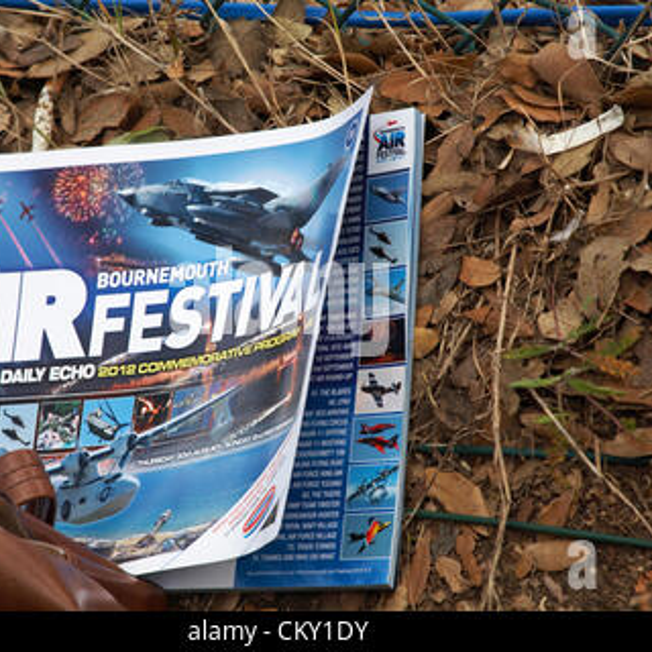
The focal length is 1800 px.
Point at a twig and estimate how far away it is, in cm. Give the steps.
Pixel: (498, 439)
Edge pixels: (490, 606), (514, 247)
Apparent size = √((514 − 490)² + (606 − 247)²) = 360 px
Physical size ≈ 17.8 cm
Distance = focal length × physical size / apparent size = 1800 × 17.8 / 360 = 89.0 cm
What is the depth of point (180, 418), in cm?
95.4
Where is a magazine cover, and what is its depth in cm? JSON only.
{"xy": [117, 331], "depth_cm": 98.2}
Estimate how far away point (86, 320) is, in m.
0.99
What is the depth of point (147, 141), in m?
1.05
